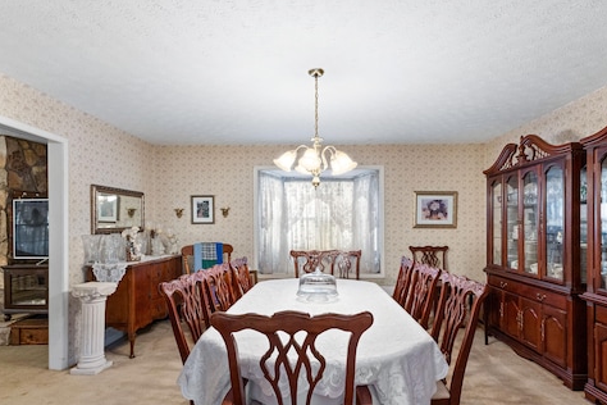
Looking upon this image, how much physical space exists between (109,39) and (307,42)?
1.16 m

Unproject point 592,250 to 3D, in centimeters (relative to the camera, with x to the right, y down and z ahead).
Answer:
(208, 35, 277)

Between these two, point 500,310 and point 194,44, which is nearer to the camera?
point 194,44

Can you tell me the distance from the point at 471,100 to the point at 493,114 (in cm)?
62

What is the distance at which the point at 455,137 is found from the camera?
501 cm

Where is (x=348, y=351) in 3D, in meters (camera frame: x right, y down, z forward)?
(0.16, 0.52, 1.35)

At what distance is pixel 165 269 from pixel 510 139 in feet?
14.5

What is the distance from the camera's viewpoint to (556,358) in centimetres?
309

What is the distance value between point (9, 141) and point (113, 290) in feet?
8.44

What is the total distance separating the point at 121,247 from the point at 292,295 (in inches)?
90.9

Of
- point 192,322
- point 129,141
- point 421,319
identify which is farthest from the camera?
point 129,141

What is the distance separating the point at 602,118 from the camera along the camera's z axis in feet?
10.5

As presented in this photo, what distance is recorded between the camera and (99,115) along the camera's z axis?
4.09 m

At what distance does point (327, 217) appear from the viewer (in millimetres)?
6014

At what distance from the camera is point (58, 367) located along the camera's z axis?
3482mm

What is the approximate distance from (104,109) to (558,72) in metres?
3.88

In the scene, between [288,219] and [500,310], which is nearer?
[500,310]

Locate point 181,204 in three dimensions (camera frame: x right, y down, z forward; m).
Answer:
(-1.67, 0.03, 5.49)

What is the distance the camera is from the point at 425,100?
3534 mm

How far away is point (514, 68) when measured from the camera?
2.80 meters

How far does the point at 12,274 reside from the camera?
176 inches

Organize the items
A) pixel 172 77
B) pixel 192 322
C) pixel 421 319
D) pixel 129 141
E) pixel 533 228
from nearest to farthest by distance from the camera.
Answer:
pixel 192 322 → pixel 421 319 → pixel 172 77 → pixel 533 228 → pixel 129 141

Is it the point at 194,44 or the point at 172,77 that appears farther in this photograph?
the point at 172,77
